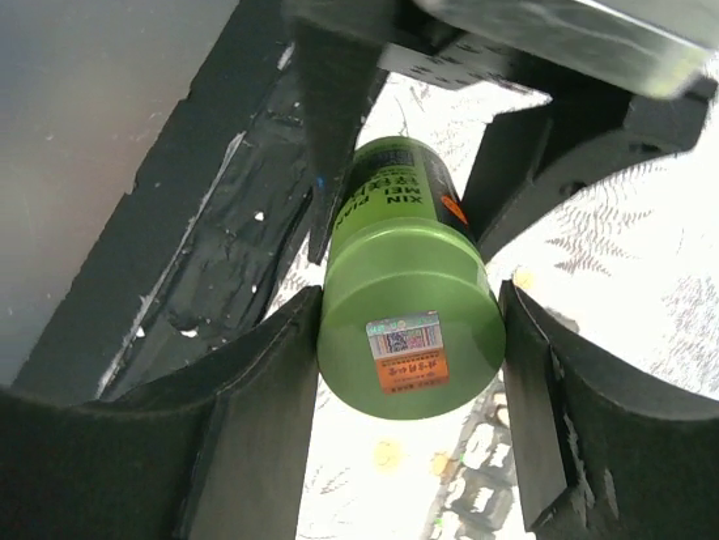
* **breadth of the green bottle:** 4.4 cm.
